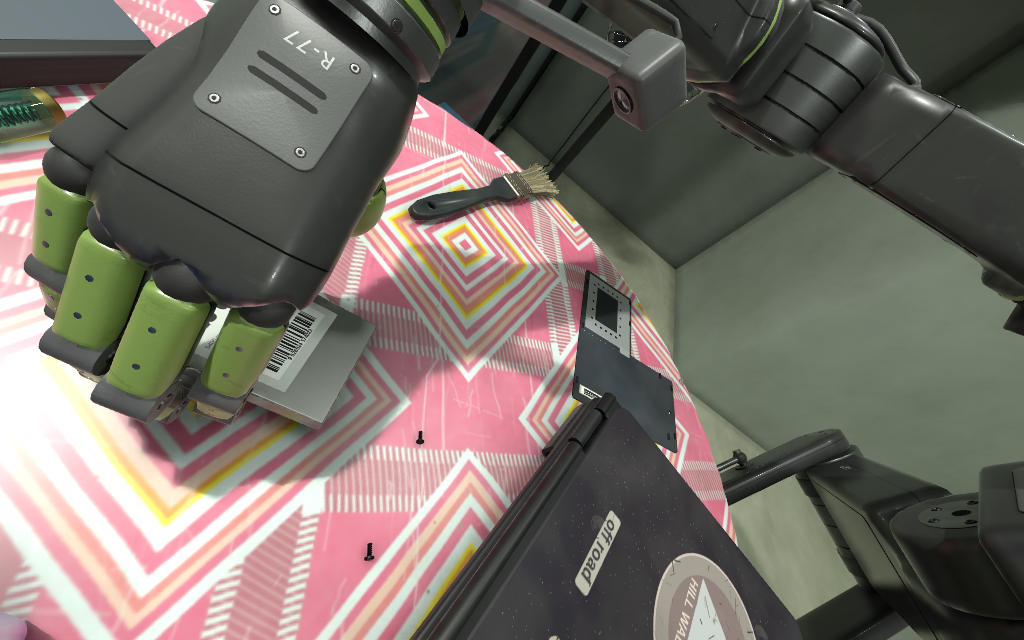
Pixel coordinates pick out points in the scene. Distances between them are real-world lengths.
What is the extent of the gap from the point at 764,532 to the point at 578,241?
152.8 centimetres

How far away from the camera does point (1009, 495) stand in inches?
12.98

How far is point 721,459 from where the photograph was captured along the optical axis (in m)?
1.465

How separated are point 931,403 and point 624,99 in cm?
173.9

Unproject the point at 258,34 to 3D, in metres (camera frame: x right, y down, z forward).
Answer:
(-0.072, -0.081, 0.111)

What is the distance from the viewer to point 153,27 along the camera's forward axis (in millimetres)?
265

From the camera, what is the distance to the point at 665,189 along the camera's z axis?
1.744 m

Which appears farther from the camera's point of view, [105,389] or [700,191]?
[700,191]

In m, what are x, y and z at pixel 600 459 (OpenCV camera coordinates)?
(0.057, 0.090, 0.255)

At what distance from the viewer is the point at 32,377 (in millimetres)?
159

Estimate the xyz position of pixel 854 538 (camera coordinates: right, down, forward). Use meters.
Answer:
(0.533, 0.340, 0.611)

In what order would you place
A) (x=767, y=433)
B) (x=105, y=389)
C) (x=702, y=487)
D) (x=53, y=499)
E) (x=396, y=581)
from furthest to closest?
(x=767, y=433) → (x=702, y=487) → (x=396, y=581) → (x=53, y=499) → (x=105, y=389)

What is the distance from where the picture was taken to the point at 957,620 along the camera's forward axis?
0.350 m

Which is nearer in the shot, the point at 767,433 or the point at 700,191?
the point at 767,433

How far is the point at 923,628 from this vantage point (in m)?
0.493

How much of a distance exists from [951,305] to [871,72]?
1.188m

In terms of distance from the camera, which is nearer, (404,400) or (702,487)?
(404,400)

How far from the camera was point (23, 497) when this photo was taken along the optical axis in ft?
0.472

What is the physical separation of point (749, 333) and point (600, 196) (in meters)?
0.900

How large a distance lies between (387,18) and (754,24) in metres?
0.223

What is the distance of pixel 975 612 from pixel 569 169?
175.6 cm

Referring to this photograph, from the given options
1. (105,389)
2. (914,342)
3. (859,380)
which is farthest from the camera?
(859,380)

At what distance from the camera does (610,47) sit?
0.147 metres
